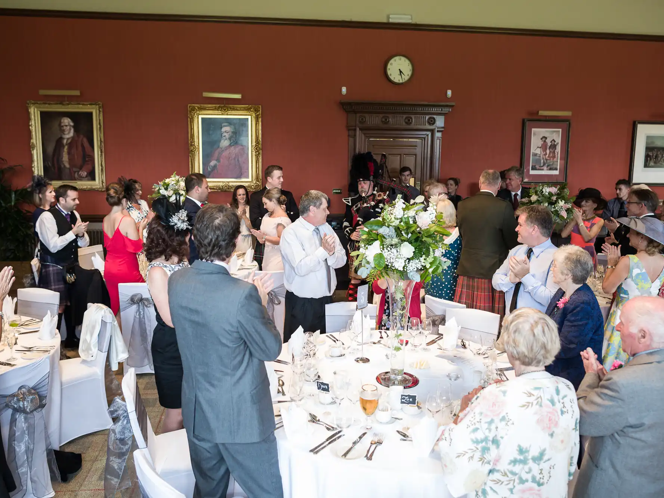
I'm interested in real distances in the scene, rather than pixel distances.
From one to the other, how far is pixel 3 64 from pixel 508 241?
828 centimetres

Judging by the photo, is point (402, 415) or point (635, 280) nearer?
point (402, 415)

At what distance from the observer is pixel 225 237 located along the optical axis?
7.11 ft

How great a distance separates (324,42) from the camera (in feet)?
28.5

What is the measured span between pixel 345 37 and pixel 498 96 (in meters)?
2.85

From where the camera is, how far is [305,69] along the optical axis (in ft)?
28.6

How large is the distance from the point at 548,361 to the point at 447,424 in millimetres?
567

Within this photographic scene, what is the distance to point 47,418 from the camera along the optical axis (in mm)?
3529

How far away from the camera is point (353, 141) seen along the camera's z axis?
29.2ft

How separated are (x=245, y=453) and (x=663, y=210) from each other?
23.1 ft

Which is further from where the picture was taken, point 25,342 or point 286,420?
point 25,342

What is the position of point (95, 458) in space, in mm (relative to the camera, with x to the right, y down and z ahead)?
(-1643, 1457, 3648)

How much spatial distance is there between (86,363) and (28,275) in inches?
90.1

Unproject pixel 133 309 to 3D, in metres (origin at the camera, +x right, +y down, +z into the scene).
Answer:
(-1.77, 0.54, 4.68)

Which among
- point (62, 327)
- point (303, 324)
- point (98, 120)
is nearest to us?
point (303, 324)

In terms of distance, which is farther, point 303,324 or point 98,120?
point 98,120

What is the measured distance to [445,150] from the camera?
29.9 ft

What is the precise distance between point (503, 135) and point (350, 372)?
7.40 metres

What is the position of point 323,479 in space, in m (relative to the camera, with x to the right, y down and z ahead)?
(-0.03, 0.96, 2.16)

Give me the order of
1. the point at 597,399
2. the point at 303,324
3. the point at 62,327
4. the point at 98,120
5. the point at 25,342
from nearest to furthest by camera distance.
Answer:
the point at 597,399 → the point at 25,342 → the point at 303,324 → the point at 62,327 → the point at 98,120

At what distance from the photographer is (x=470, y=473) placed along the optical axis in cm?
190

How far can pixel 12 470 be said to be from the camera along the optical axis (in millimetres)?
3039

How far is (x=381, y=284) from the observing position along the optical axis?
346 centimetres
